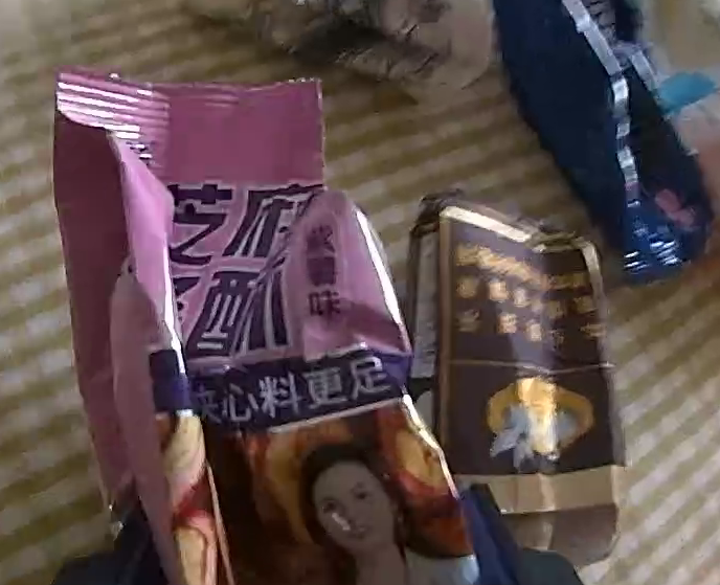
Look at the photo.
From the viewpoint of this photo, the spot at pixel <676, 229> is 18.7 centimeters away.
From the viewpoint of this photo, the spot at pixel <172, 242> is 10.7 centimeters away.
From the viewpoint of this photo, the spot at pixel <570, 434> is 13.9 centimeters away.
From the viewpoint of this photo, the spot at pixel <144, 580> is 8.7 centimeters away.
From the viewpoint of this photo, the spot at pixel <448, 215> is 14.8 centimeters away.
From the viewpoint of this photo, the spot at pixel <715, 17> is 21.6 centimeters away.
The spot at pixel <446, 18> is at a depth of 16.4 centimeters.
